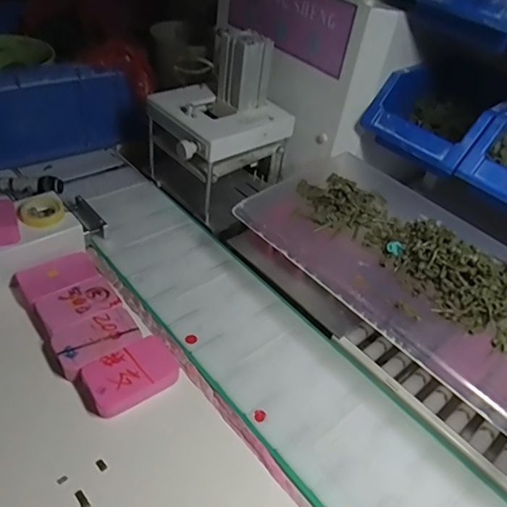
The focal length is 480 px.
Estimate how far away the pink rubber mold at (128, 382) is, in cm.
40.1
